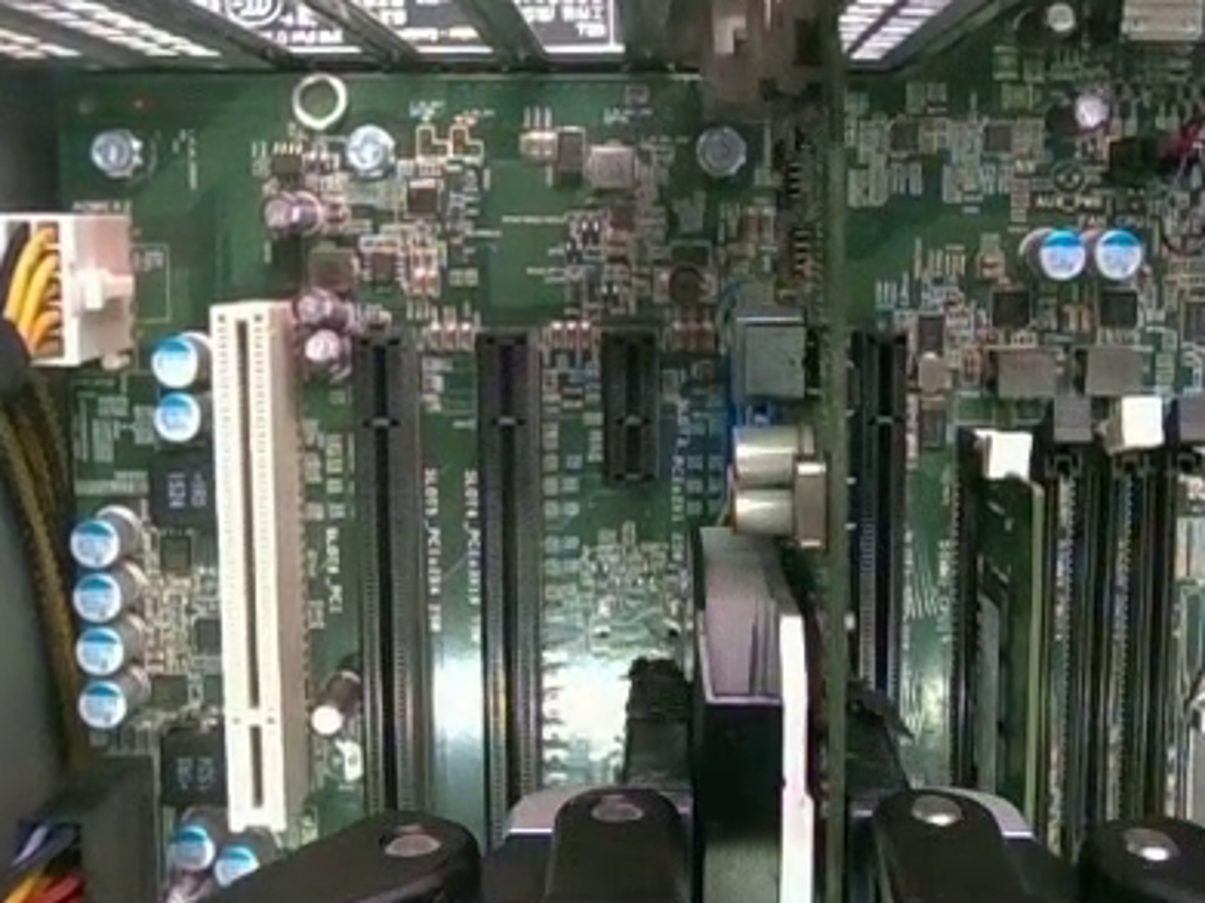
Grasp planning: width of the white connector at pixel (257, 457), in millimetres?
13
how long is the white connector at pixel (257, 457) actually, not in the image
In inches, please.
3.4
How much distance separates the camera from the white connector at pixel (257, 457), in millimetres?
193
